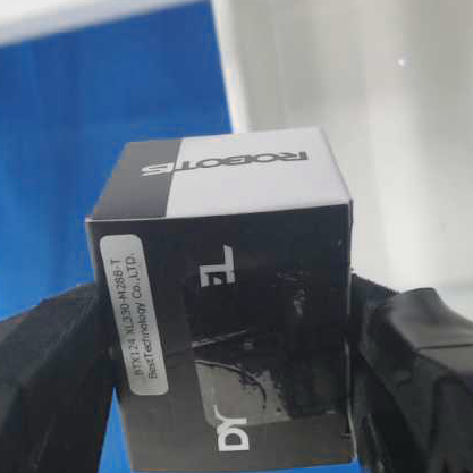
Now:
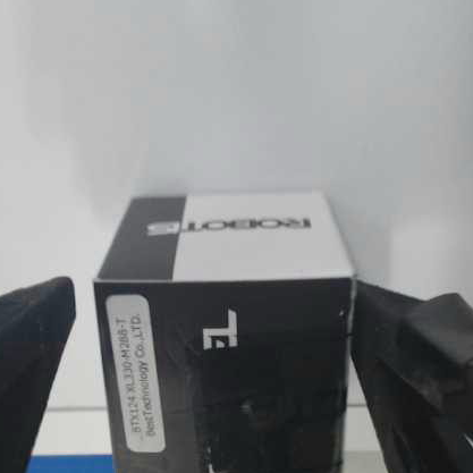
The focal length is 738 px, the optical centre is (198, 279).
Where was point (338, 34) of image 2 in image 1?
out of view
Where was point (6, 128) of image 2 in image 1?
out of view
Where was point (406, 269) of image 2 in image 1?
out of view
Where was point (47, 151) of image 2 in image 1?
out of view
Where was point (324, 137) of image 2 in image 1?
out of view
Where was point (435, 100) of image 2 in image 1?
out of view
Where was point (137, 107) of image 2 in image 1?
out of view
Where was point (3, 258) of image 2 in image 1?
out of view
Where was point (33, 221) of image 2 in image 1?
out of view
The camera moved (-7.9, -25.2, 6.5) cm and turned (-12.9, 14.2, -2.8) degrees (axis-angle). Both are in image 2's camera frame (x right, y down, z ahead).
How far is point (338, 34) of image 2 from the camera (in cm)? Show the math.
Same point in image 1: out of view, so can't triangulate
Estimated depth ≈ 17.1 cm
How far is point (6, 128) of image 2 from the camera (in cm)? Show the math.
Same point in image 1: out of view, so can't triangulate
Estimated depth ≈ 18.2 cm
